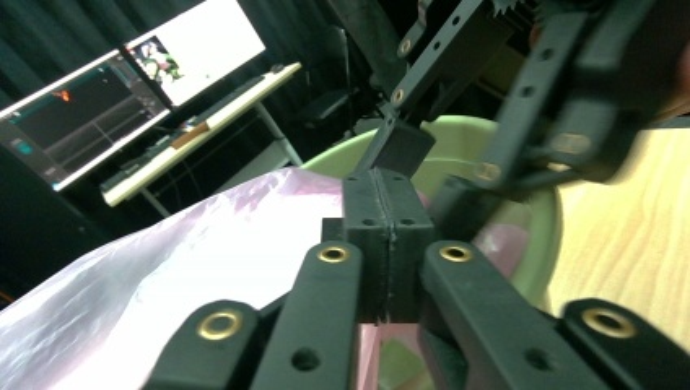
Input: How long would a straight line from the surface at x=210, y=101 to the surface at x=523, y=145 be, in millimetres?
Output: approx. 1992 mm
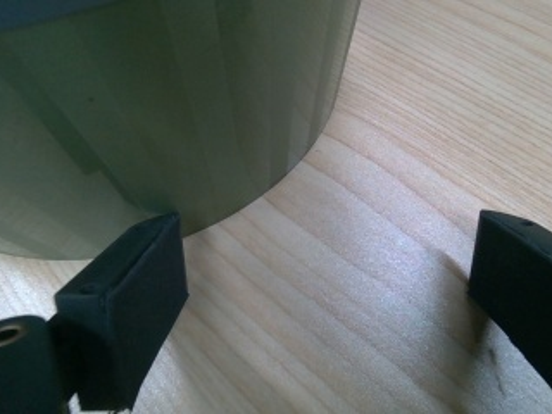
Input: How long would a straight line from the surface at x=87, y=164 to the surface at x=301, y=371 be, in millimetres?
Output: approx. 67 mm
